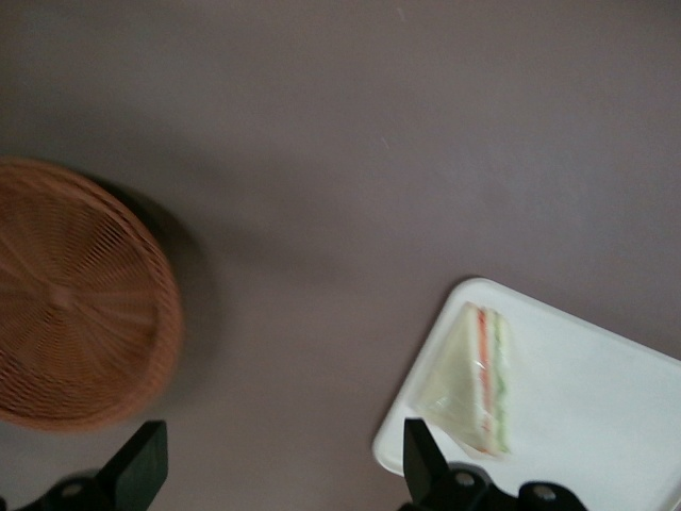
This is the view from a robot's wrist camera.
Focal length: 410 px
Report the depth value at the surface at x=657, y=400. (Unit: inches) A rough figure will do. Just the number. 19
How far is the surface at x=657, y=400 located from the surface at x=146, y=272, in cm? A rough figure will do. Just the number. 60
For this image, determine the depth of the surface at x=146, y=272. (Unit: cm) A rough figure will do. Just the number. 45
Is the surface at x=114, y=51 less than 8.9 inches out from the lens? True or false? False
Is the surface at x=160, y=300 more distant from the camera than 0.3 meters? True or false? True
